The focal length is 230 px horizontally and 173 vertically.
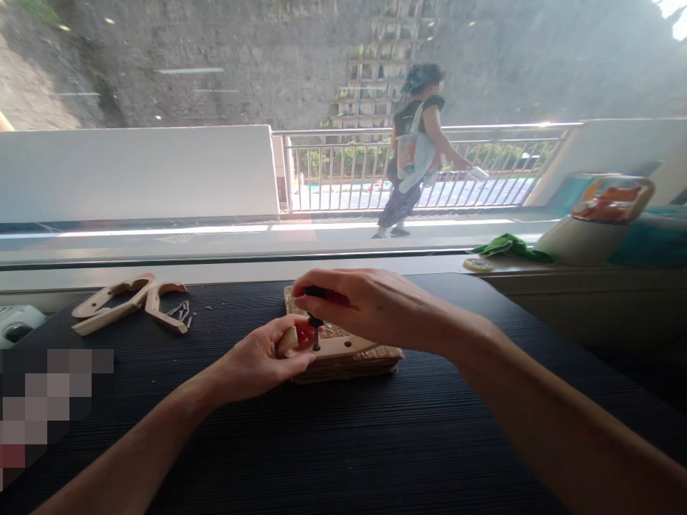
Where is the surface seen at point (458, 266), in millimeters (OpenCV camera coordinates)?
(250, 27, 570)

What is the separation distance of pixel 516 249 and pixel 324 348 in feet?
1.866

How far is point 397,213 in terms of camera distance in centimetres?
209.1

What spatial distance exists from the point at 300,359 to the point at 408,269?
0.374m

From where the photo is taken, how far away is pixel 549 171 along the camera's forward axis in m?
3.552

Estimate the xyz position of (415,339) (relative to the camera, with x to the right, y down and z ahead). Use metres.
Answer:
(0.044, 0.069, 0.154)

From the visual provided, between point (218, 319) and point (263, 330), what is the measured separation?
17.5cm

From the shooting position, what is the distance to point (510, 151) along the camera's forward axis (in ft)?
10.288

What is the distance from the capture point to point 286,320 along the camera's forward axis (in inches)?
9.30

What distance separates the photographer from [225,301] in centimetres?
38.3

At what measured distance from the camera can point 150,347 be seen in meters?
0.274

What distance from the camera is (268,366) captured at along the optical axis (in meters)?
0.195

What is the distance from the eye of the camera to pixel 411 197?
195.8 cm

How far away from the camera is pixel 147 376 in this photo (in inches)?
9.30

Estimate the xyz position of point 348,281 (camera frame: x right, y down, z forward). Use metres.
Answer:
(0.002, 0.024, 0.167)
